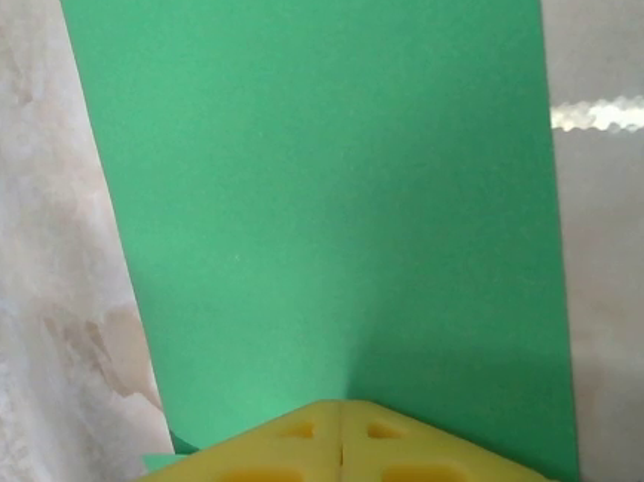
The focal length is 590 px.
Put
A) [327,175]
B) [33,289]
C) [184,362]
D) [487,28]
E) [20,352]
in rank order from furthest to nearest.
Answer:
[20,352] > [33,289] > [184,362] > [327,175] > [487,28]

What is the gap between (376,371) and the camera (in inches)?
3.48

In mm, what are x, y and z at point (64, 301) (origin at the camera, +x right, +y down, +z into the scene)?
(-78, 18, 179)

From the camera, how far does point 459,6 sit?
0.211 feet

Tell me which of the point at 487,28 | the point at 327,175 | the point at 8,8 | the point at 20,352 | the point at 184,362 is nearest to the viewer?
the point at 487,28

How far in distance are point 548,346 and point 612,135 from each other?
1.00 inches

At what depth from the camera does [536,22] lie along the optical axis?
0.193 ft

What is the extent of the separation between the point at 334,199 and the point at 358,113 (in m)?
0.01

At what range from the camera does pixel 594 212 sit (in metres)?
0.06

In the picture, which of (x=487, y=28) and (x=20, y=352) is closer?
(x=487, y=28)

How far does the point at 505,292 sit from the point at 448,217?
0.037ft

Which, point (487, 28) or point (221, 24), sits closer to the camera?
point (487, 28)

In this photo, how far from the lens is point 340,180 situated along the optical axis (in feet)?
0.28

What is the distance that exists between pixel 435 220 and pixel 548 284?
1.6cm

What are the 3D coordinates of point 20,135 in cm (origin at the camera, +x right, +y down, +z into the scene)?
(-8.9, -3.1, 17.4)

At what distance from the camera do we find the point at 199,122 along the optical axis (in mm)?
104

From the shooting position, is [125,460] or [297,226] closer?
[297,226]

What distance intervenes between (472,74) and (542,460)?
1.87 inches

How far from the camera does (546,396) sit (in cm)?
6.9

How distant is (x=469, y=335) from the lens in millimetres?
75

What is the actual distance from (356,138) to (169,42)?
0.05 meters

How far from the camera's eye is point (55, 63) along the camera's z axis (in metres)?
0.14

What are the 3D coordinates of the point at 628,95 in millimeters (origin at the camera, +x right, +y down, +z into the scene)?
(30, -14, 55)
